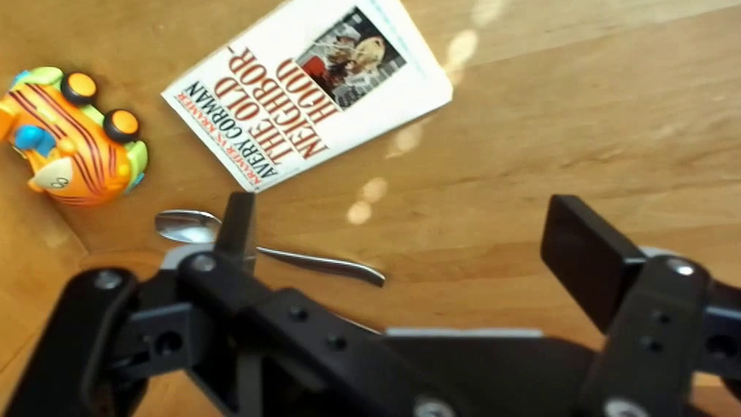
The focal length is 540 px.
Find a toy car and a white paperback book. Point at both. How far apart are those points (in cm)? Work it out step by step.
Toy car: pixel (83, 151), depth ~ 41.2 cm
White paperback book: pixel (330, 74), depth ~ 34.9 cm
Difference across the image ~ 19.2 cm
Depth difference = 41.2 - 34.9 = 6.3 cm
Total distance = sqrt(difference across the image**2 + depth difference**2) = sqrt(19.2**2 + 6.3**2) = 20.2 cm
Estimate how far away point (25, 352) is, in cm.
49.1
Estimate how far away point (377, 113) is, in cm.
35.7
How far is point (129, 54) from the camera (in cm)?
41.2
